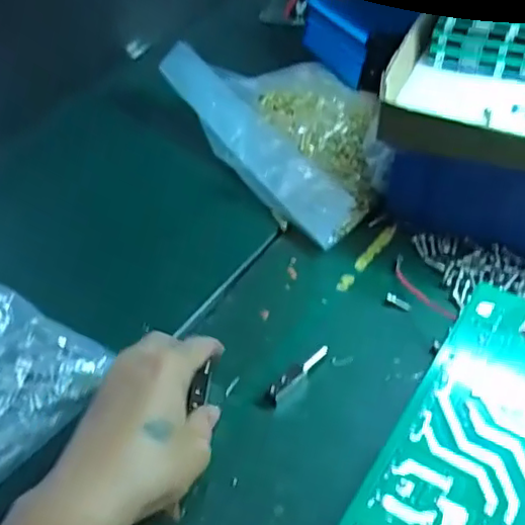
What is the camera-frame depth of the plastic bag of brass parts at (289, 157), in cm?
54.2
